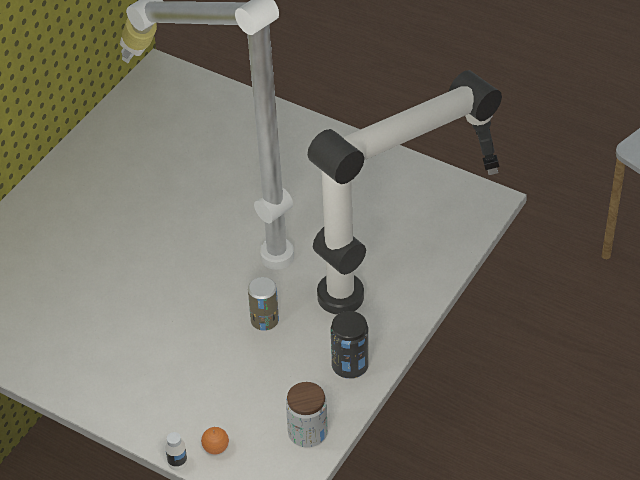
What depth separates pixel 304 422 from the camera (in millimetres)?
3393

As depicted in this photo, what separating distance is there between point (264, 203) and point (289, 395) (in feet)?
1.634

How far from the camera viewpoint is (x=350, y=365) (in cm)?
354.8

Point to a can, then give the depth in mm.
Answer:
[263,303], 3614 mm

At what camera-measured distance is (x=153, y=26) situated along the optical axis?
366.9 cm

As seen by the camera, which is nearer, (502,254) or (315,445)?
(315,445)

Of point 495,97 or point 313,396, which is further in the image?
point 495,97

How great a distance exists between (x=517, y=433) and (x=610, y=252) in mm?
742

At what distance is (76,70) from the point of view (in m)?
4.078

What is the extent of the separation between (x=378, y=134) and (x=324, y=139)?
13.1cm

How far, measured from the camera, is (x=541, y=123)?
5.371 meters

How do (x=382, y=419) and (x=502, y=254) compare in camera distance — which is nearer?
(x=382, y=419)

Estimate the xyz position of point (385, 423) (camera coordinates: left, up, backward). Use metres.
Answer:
(-0.187, -0.525, -4.552)

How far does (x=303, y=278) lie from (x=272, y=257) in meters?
0.089

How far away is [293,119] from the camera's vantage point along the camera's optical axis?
13.682ft

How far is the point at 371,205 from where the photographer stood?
12.970ft

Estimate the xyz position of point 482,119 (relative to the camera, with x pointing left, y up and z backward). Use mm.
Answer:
(-372, 276, -3643)

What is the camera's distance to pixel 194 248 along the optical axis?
387.1 cm
